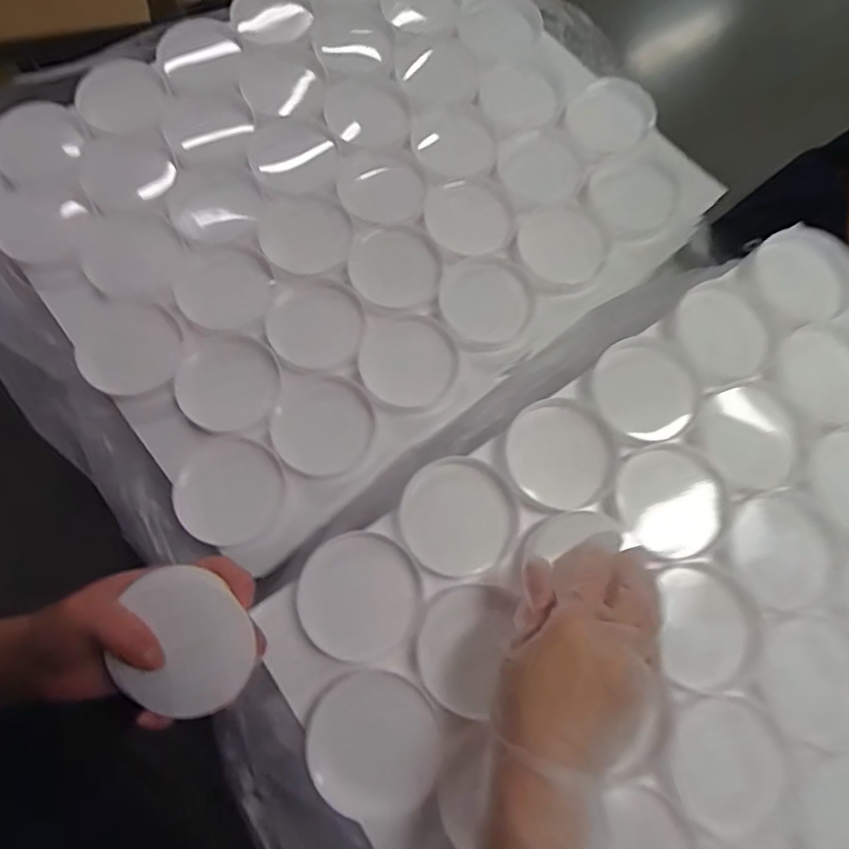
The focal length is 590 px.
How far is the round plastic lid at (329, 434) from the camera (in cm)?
44.0
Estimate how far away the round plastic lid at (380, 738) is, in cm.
35.2
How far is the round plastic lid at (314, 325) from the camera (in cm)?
46.7
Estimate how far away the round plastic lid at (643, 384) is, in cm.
42.6
